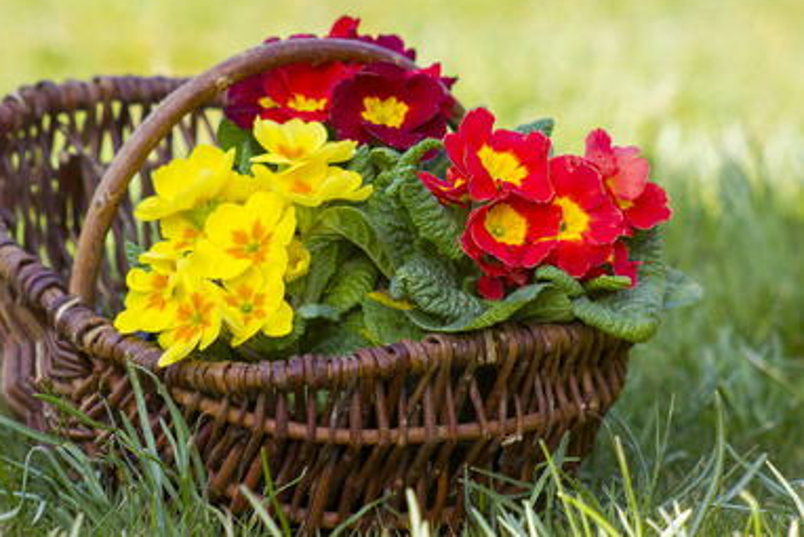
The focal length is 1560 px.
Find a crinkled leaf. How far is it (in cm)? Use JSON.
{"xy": [487, 312], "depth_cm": 66.0}
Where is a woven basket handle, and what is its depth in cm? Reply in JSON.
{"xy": [186, 106], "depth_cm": 70.2}
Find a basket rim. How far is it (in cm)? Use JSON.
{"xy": [104, 329], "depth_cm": 67.9}
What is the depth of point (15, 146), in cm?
89.9
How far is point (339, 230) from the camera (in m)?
0.701
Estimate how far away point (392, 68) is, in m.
0.728
